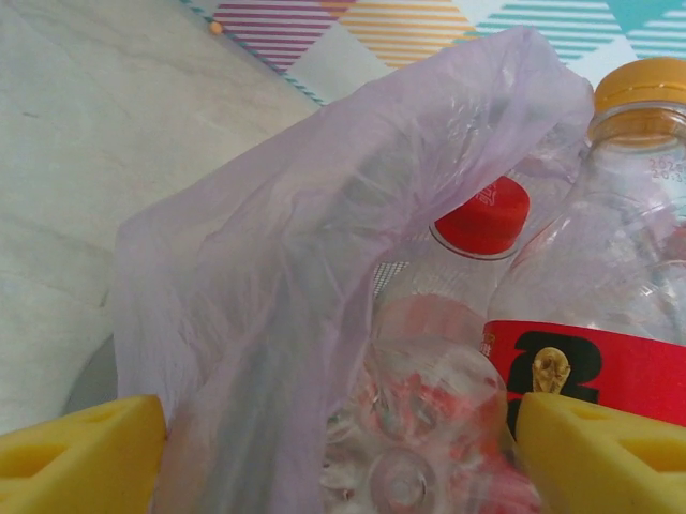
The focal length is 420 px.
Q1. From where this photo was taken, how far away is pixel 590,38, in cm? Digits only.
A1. 35.8

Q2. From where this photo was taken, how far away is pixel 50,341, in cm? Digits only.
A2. 26.8

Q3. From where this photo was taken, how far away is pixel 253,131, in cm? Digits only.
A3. 40.0

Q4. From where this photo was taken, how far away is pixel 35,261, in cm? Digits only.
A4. 27.1

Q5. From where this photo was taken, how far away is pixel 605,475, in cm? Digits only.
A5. 6.5

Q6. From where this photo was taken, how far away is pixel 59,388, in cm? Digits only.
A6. 26.6

